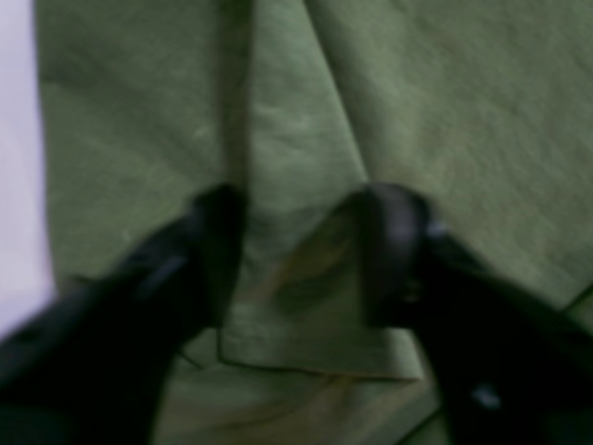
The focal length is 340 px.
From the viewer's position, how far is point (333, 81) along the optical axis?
106 mm

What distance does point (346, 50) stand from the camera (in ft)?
0.36

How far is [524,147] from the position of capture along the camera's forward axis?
0.12 meters

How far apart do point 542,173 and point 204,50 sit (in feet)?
0.42

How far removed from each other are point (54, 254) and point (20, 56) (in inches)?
2.70

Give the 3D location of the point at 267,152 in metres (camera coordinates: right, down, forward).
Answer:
(-0.009, -0.021, 0.102)

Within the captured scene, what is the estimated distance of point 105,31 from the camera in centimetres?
11.6

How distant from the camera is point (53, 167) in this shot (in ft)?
0.40

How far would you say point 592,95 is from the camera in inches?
4.54

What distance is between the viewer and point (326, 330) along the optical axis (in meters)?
0.11

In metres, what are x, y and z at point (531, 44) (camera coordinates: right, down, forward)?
(0.082, -0.062, 0.114)

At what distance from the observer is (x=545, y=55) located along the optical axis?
0.11 meters

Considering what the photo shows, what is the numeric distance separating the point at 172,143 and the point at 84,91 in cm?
4.0

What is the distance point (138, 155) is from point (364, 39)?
8.7cm
